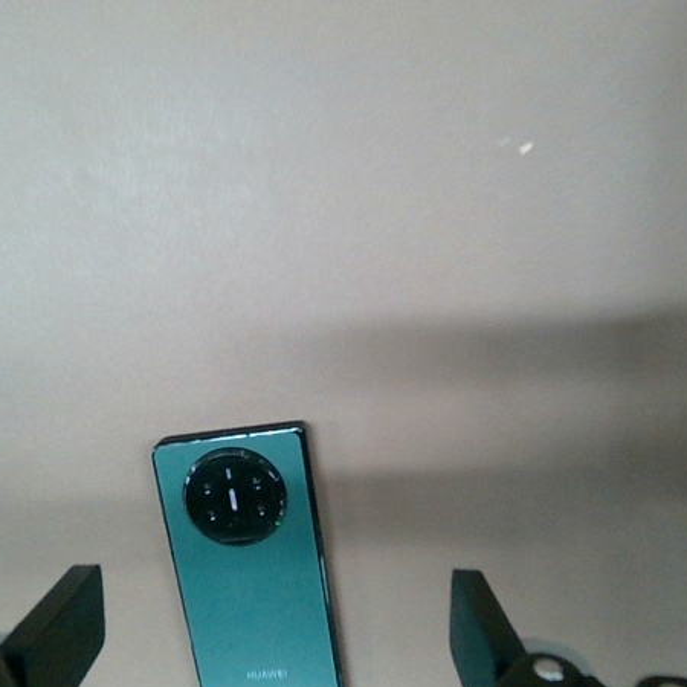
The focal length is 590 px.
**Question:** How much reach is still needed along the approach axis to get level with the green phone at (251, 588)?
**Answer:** 10.9 centimeters from the fingertips.

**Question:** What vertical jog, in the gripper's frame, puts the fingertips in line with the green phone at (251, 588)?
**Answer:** Shift 5.7 centimeters down.

